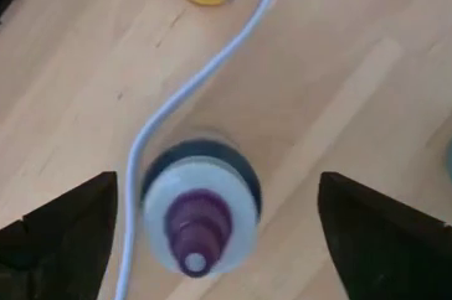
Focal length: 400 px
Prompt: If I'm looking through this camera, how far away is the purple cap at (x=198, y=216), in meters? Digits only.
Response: 0.083

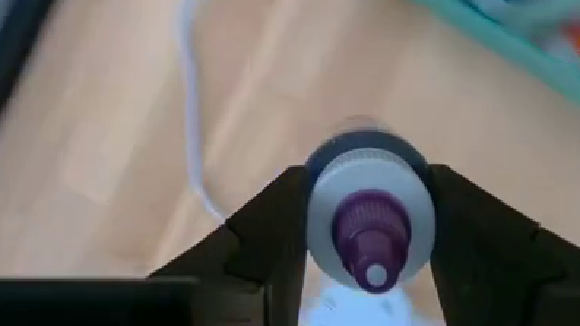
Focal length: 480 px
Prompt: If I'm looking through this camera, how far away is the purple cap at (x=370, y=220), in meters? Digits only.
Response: 0.085

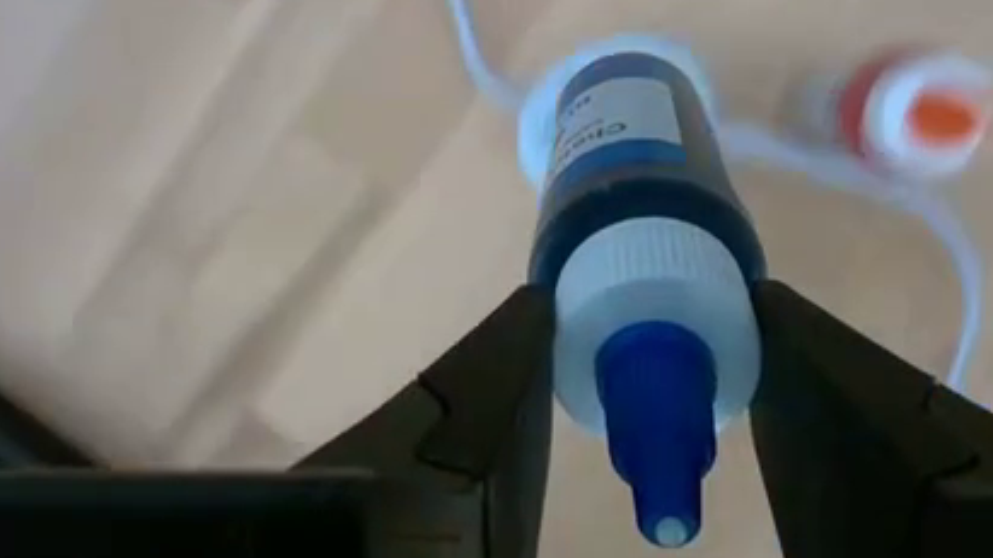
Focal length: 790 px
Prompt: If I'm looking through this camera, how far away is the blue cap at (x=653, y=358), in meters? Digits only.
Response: 0.089

